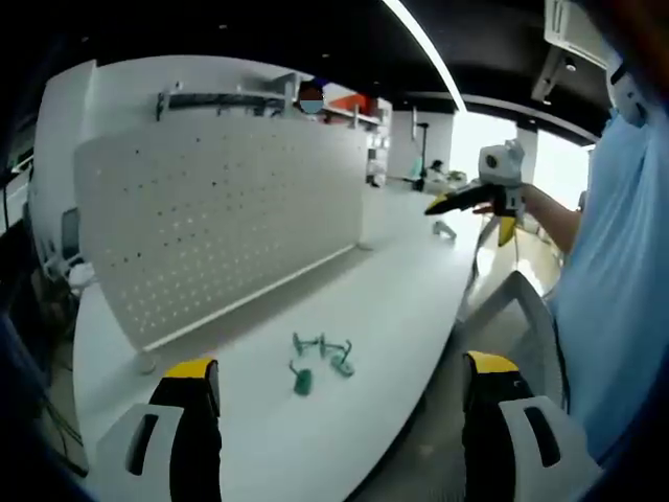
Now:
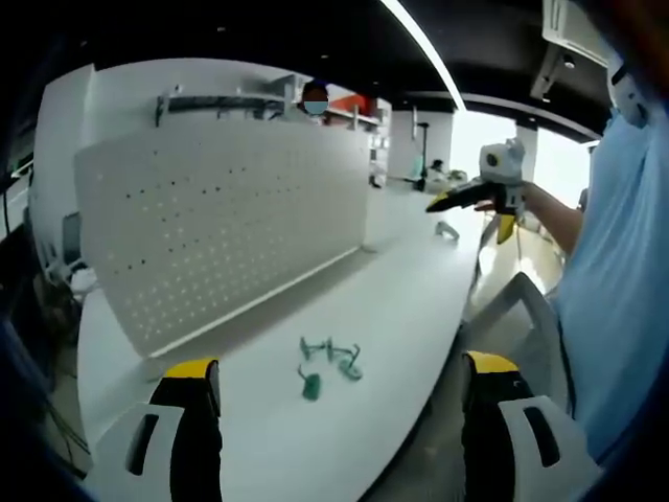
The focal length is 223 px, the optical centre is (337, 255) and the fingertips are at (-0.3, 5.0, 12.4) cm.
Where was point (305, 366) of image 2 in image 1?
[296, 362]
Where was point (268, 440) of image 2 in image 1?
[259, 436]
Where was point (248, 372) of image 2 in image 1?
[240, 367]
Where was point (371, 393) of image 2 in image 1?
[364, 390]
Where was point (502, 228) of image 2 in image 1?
[502, 231]
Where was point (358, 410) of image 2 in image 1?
[349, 406]
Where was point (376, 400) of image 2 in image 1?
[369, 396]
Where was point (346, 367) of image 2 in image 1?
[338, 363]
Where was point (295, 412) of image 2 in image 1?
[287, 409]
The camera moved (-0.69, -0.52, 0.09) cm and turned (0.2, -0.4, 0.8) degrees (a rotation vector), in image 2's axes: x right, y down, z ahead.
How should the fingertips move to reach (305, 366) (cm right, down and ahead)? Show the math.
In image 1: (296, 362)
Lens distortion: small
Corrected for the turn = (296, 362) rotated by (-0.2, 0.4, -0.8) degrees = (299, 363)
Parallax in x = 299 − 305 = -6 px, too small to triangulate
Estimated depth ≈ 31.8 cm
Right of the camera ≈ -5.1 cm
Down from the camera ≈ 17.6 cm
Offset = (right, down, depth) − fingertips = (-5.1, 17.6, 31.8) − (-0.3, 5.0, 12.4) = (-4.8, 12.6, 19.4) cm
Between the fingers? no
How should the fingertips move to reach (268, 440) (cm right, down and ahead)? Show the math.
In image 1: (259, 436)
Lens distortion: too large to triangulate
Estimated depth ≈ 19.7 cm
Right of the camera ≈ -8.8 cm
Down from the camera ≈ 23.4 cm
Offset = (right, down, depth) − fingertips = (-8.8, 23.4, 19.7) − (-0.3, 5.0, 12.4) = (-8.5, 18.4, 7.3) cm
Between the fingers? no
